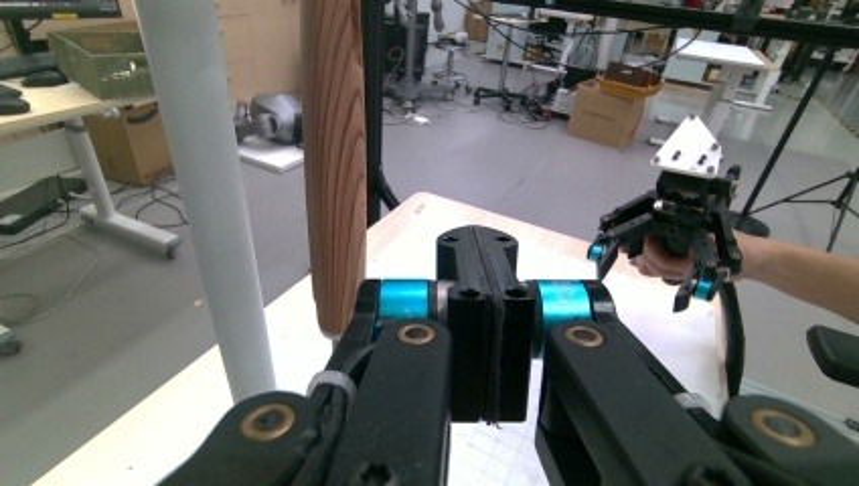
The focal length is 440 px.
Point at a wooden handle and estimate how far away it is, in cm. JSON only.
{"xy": [333, 67], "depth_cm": 10.8}
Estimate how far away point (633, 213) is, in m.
0.438
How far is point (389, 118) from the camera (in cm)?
324.6
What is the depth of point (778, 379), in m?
1.452
